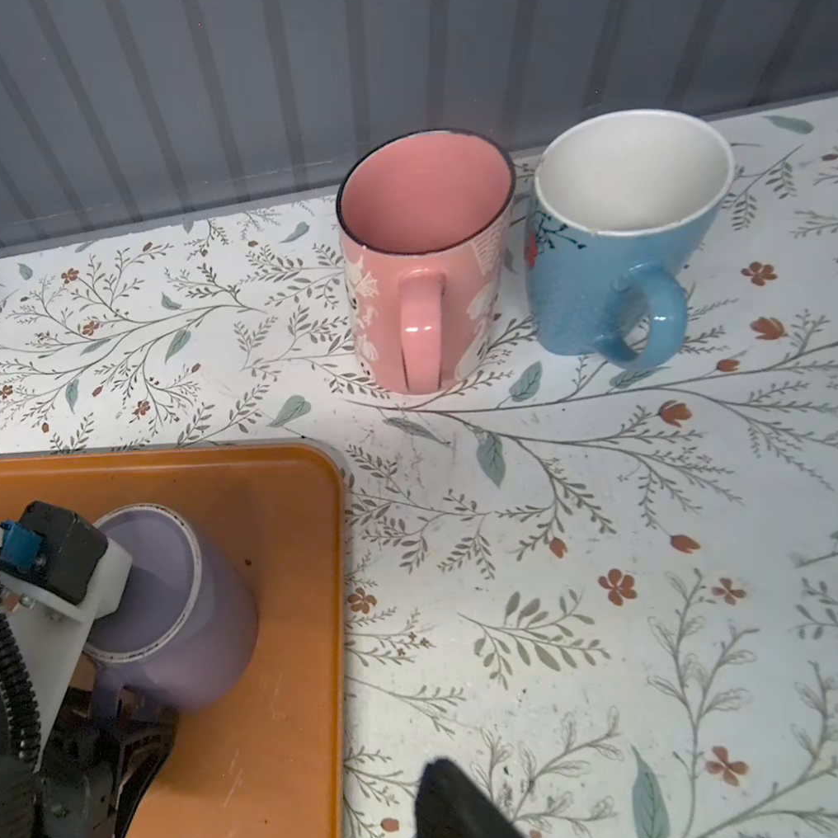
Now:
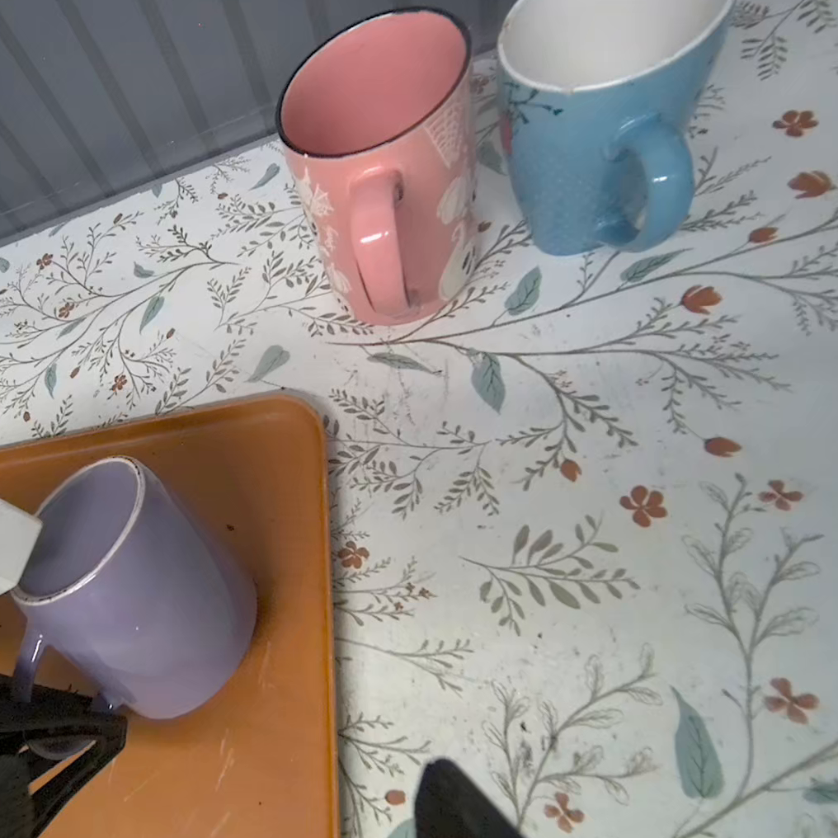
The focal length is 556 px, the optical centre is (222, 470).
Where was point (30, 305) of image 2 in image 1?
[53, 317]
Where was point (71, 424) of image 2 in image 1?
[91, 441]
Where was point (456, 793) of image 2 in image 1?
on the gripper
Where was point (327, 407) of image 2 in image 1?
[344, 460]
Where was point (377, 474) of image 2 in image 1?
[387, 529]
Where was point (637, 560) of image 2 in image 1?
[609, 633]
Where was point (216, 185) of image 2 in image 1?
[247, 232]
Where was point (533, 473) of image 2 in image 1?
[526, 546]
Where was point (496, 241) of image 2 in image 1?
[505, 332]
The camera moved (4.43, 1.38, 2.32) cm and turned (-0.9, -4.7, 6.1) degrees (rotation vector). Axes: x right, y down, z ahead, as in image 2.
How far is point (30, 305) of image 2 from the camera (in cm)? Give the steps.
Same point in image 1: (53, 317)
Lens distortion: small, but non-square pixels can throw off triangulation
Depth by eye ~ 49.4 cm
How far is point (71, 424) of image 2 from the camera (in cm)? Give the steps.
Same point in image 1: (91, 441)
Lens distortion: small
Without the rotation = (91, 441) rotated by (0.9, 4.7, -6.1) degrees = (135, 444)
Shift in x = 135 - 71 = 64 px
Pixels from centre = 135 - 222 = -87 px
Depth = (focal length * move right - pixels from centre * move ahead) / shift = (556 * 4.43 - (-87) * 2.32) / 64 = (2463.08 - (-201.84)) / 64 = 2664.92 / 64 = 41.6 cm
